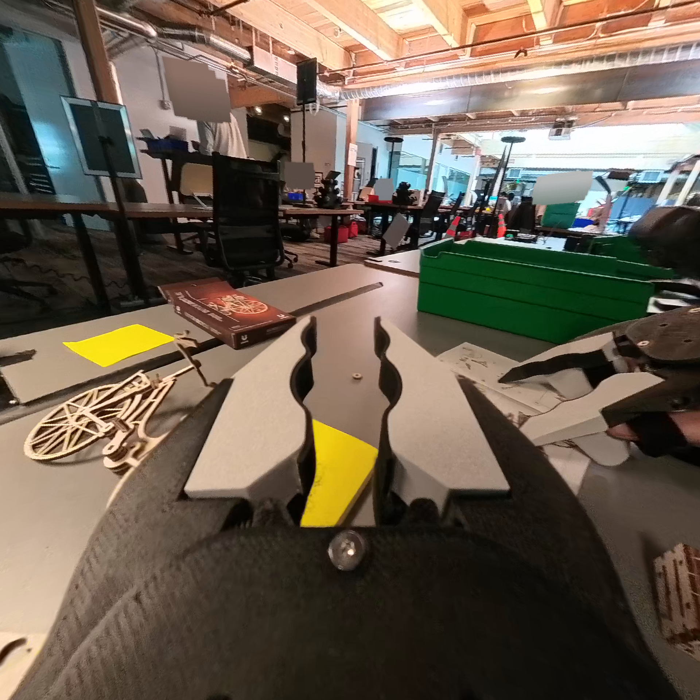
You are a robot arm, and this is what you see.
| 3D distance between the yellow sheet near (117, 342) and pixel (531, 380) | 457 mm |
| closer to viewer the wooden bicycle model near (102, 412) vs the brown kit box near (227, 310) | the wooden bicycle model |
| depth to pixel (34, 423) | 219 mm |
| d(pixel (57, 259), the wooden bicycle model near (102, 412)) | 4399 mm |
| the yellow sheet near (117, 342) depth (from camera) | 335 mm |
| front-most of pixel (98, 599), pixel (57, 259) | pixel (98, 599) |
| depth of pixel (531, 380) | 308 mm |
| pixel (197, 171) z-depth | 2135 mm |
